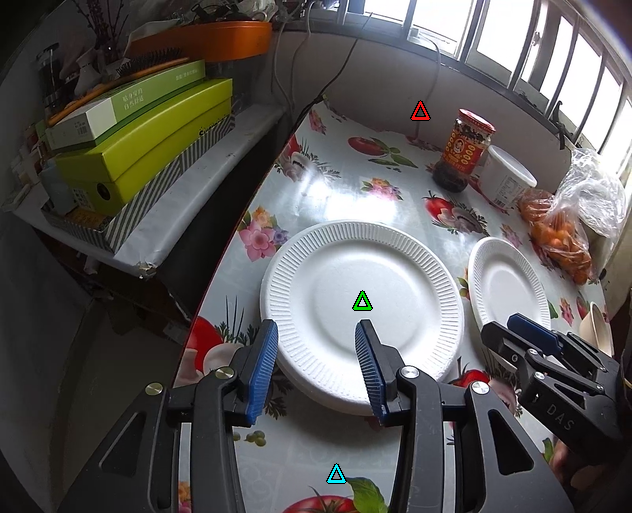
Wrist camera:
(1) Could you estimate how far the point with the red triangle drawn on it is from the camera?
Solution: 432 mm
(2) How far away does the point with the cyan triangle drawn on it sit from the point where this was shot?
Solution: 126 mm
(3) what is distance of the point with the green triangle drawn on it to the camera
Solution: 208 mm
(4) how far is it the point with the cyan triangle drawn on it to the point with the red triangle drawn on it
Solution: 631 mm
